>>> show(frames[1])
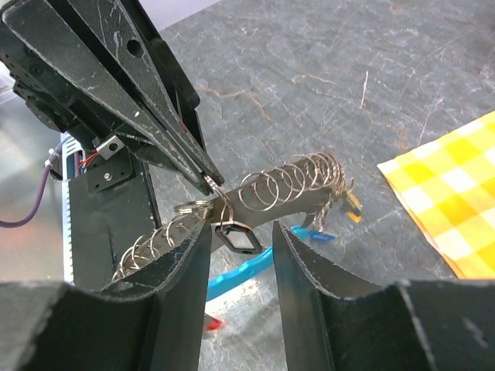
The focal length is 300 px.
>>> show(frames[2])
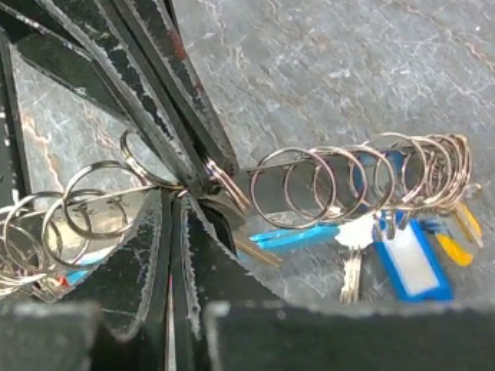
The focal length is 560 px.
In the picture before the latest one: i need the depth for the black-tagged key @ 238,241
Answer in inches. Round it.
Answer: 7
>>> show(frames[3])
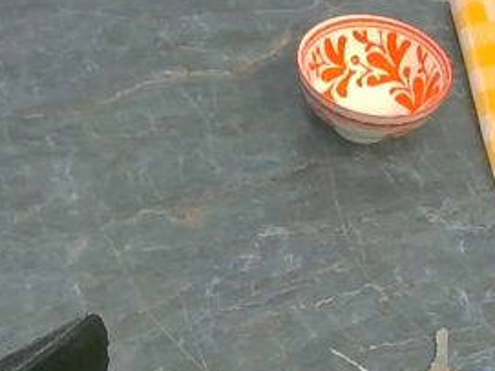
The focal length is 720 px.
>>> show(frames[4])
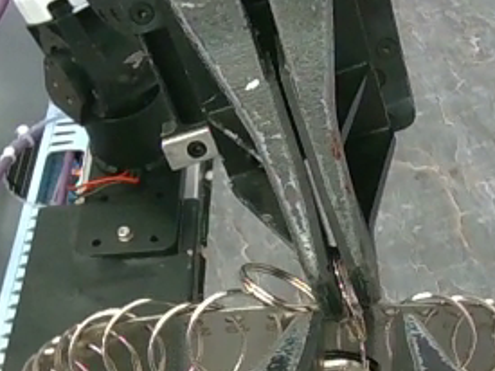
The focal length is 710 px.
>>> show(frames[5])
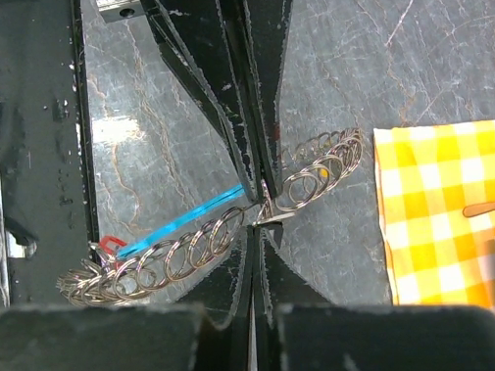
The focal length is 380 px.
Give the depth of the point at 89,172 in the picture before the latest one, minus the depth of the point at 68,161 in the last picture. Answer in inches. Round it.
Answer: 10
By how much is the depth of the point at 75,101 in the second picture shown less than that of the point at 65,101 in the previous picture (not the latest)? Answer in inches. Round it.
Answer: 7
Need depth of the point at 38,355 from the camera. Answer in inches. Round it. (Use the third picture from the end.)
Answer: 5
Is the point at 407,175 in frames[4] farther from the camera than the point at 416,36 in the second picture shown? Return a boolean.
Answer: True
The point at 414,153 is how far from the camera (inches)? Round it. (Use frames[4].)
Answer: 21
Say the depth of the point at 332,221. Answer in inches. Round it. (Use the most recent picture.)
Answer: 14
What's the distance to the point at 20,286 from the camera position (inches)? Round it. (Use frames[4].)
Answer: 20
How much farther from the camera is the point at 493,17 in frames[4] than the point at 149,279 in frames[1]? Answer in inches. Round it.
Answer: 22
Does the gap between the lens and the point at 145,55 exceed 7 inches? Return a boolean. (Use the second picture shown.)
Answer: False
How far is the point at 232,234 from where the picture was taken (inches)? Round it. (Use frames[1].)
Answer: 7
